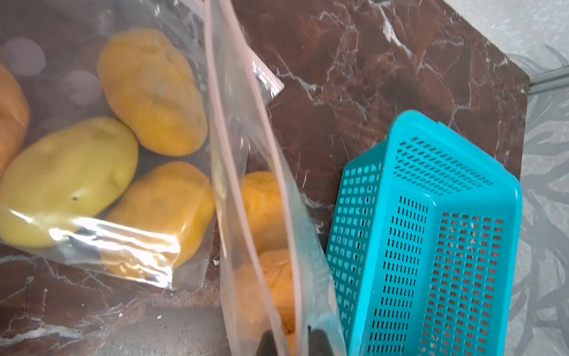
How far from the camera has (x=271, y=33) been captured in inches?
12.01

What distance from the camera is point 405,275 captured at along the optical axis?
0.398 metres

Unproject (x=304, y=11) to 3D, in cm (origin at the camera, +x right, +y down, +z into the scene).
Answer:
(2.3, -18.0, 32.5)

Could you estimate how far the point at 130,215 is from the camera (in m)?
0.197

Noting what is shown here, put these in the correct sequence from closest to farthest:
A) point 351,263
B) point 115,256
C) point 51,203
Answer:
point 51,203
point 115,256
point 351,263

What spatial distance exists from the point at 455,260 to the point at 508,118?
0.350 m

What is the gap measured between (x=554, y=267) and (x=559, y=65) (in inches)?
15.99

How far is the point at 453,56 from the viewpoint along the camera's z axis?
1.520 ft

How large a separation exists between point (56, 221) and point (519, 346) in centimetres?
83.0

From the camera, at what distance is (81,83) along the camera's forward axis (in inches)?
8.75

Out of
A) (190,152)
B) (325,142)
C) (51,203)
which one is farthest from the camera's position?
(325,142)

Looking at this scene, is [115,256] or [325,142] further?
[325,142]

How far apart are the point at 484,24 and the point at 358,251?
51.2 centimetres

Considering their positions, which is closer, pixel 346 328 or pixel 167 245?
pixel 167 245

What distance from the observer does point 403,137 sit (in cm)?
28.1

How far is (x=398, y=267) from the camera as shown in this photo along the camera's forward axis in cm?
39.1

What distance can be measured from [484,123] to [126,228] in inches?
23.31

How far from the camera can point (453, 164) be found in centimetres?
31.9

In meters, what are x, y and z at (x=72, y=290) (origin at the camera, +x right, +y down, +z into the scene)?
(-0.167, 0.084, 0.221)

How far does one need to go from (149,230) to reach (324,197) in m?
0.200

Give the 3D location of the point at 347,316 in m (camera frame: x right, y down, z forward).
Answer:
(0.058, 0.119, 0.247)

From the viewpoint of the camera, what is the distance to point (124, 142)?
19.9 cm

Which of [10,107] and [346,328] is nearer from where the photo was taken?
[10,107]
